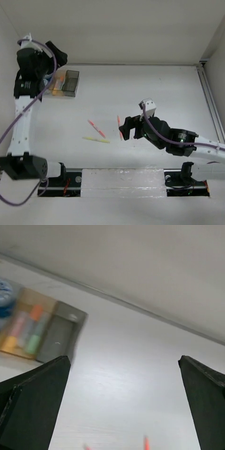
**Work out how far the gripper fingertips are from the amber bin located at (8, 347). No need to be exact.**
approx. 377 millimetres

